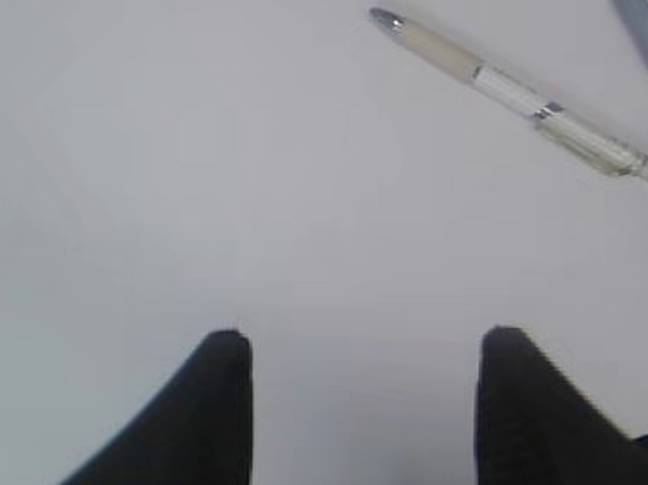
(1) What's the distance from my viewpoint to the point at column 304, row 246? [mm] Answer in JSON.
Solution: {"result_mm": 375}
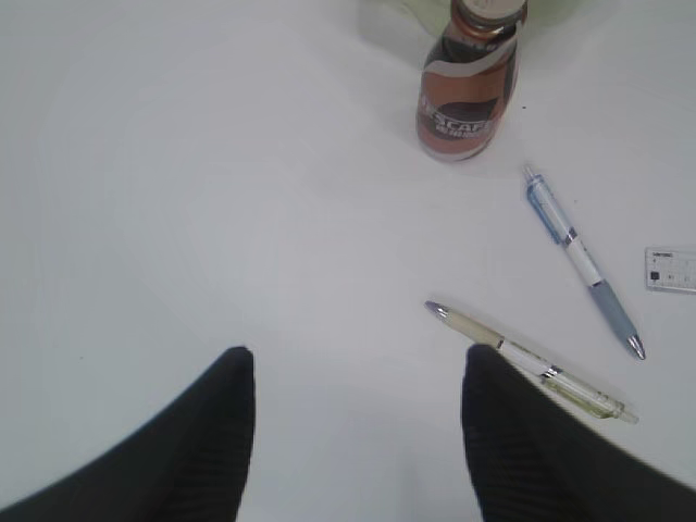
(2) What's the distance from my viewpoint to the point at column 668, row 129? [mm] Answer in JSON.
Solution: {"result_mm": 386}
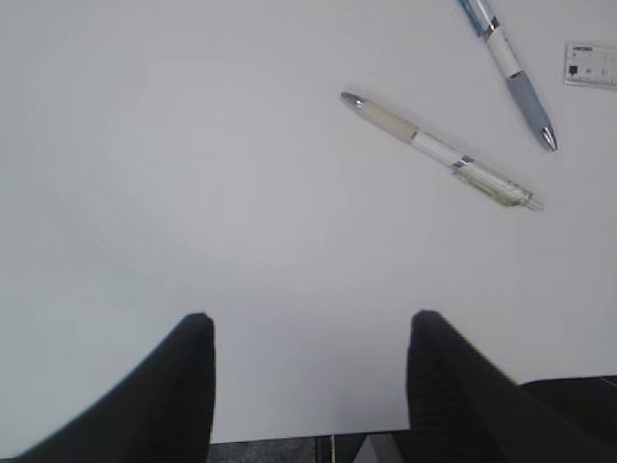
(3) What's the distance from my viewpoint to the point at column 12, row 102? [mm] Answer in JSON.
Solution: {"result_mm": 373}
